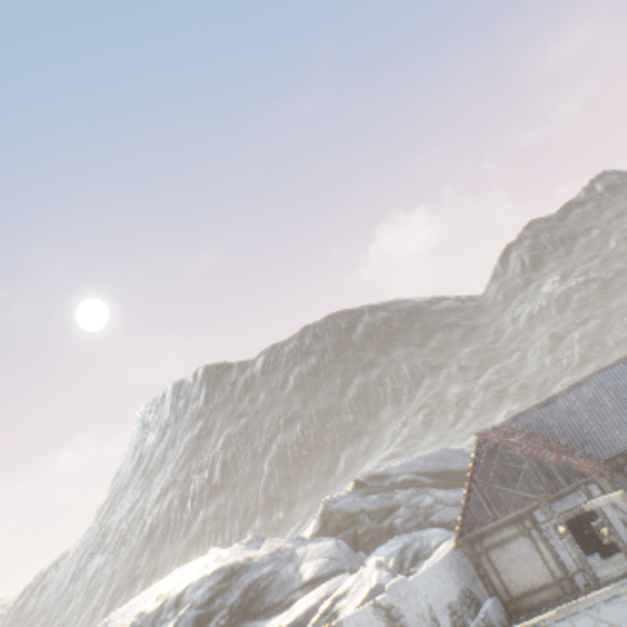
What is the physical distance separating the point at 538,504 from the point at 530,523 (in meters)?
0.87

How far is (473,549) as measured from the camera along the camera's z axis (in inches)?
1035

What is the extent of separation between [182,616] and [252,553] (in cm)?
719

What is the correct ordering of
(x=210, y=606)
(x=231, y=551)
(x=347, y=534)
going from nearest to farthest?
(x=210, y=606)
(x=231, y=551)
(x=347, y=534)

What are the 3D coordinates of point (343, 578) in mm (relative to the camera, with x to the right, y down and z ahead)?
(1151, 12606, 33368)

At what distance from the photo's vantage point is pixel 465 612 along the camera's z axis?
24511mm

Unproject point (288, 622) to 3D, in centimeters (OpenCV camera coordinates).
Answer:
(-142, 1326, 3004)

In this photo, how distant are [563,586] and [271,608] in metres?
15.1

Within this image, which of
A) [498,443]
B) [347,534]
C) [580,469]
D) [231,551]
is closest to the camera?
[580,469]

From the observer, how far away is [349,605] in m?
28.0

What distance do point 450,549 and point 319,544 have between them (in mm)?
14597

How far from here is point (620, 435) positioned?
29.1 m

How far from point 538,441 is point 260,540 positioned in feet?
67.4

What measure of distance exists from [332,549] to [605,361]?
59.7 meters

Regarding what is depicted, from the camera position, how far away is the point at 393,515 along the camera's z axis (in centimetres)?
4324

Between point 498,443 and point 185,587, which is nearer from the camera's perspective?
point 498,443

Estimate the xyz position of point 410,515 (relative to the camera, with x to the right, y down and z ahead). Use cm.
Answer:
(570, 1219, 4247)

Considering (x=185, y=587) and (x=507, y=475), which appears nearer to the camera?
(x=507, y=475)

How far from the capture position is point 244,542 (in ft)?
138

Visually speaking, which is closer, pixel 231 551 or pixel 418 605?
pixel 418 605

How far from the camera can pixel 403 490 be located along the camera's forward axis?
45338 mm

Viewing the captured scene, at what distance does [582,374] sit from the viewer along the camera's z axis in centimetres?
8549

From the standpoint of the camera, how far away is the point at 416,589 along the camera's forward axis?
74.9 feet
